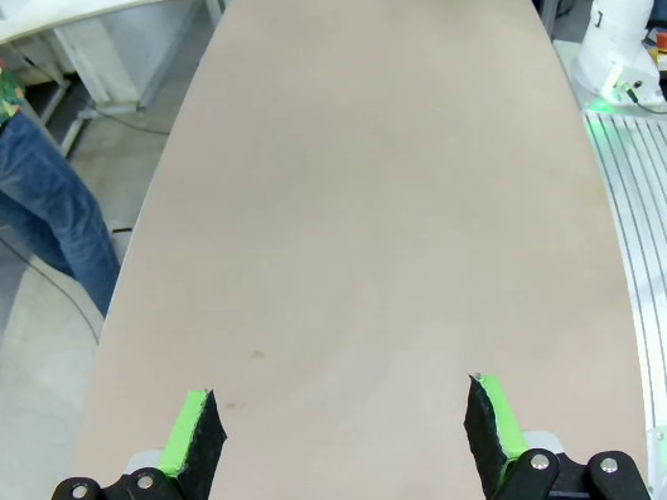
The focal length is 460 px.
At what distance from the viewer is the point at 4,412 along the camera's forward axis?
52.92 inches

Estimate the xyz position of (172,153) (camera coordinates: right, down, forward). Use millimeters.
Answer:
(-228, -139, 610)

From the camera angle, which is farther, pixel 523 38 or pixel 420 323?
pixel 523 38

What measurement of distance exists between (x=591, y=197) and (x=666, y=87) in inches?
23.72

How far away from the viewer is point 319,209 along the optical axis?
537 mm

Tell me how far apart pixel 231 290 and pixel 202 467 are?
392 millimetres

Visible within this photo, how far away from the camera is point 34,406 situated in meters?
1.354

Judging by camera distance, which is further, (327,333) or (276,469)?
(327,333)

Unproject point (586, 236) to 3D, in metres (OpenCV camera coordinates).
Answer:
(0.303, -0.018, 0.489)

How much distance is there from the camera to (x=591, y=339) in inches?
16.80

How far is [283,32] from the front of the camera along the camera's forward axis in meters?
0.744

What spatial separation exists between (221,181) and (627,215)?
2.126 ft

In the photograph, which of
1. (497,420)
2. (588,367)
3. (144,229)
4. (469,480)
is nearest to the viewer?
(497,420)

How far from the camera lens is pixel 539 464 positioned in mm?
88

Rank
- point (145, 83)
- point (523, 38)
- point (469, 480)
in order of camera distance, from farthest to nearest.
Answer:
point (145, 83) → point (523, 38) → point (469, 480)

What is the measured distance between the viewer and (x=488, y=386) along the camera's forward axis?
122mm

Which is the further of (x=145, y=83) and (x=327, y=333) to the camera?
(x=145, y=83)

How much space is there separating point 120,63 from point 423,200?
6.417 feet

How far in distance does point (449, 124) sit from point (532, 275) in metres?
0.241

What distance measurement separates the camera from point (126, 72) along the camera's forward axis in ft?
6.423

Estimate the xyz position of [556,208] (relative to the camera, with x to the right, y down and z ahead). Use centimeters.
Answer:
(27.3, -5.1, 51.2)

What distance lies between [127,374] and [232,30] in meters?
0.629

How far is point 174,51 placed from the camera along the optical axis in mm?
2395
